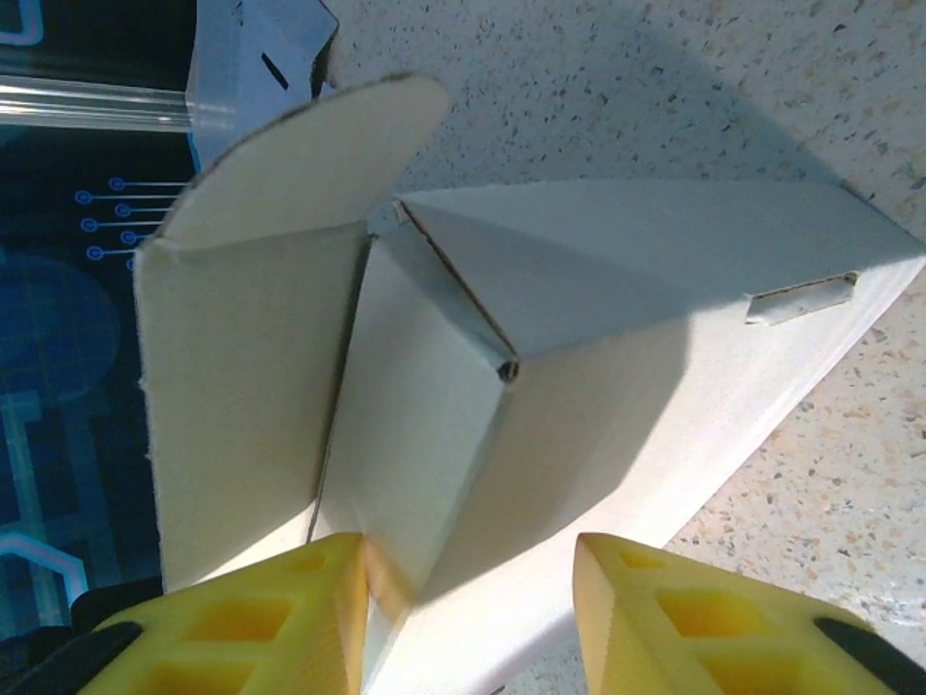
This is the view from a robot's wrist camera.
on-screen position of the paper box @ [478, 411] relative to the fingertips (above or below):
above
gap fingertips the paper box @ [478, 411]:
0.038 m
